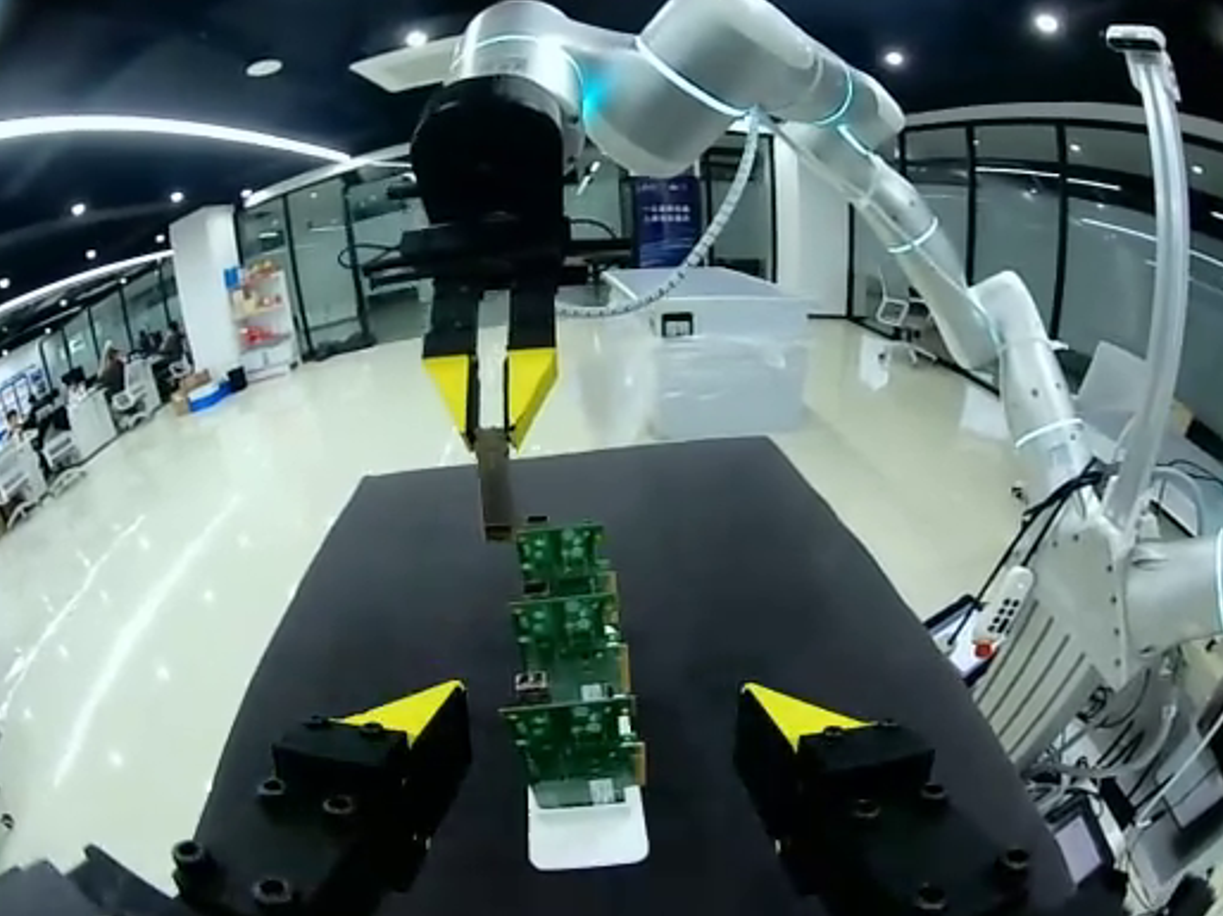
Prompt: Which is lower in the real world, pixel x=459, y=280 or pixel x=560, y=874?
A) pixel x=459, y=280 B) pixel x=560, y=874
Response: B) pixel x=560, y=874

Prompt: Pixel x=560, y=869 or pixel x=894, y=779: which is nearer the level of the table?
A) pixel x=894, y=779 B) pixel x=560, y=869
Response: B) pixel x=560, y=869

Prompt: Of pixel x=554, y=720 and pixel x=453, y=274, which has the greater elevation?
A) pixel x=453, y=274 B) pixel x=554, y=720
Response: A) pixel x=453, y=274

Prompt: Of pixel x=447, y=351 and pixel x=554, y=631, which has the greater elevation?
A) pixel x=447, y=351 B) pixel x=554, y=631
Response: A) pixel x=447, y=351

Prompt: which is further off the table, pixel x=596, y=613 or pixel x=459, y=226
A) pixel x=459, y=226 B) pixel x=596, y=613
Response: A) pixel x=459, y=226

